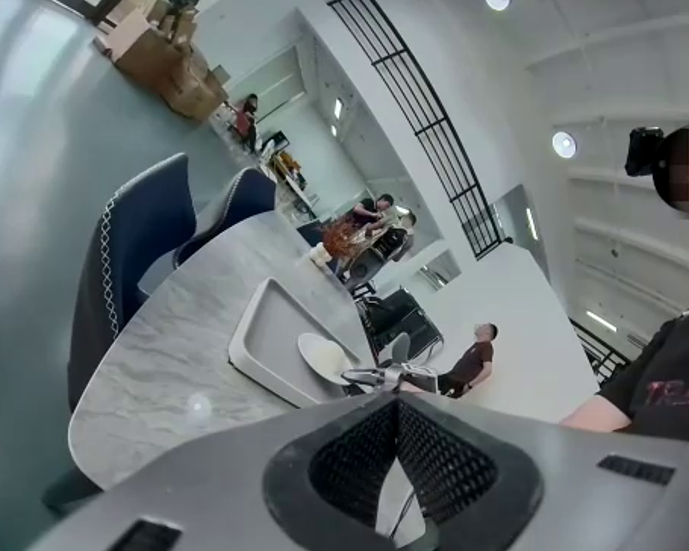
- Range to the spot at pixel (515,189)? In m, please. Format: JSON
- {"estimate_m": 4.08}
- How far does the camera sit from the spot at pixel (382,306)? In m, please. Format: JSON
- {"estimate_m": 3.64}
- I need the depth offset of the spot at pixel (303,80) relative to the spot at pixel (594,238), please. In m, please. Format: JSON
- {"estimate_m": 1.59}
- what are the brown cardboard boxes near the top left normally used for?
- packing and shipping things
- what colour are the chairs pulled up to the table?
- the chairs are dark blue.
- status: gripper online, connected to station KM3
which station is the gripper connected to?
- station KM3
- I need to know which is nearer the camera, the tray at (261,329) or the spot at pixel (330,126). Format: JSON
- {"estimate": "tray at (261,329)"}
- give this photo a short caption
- tilted wide-angle view of a busy workspace
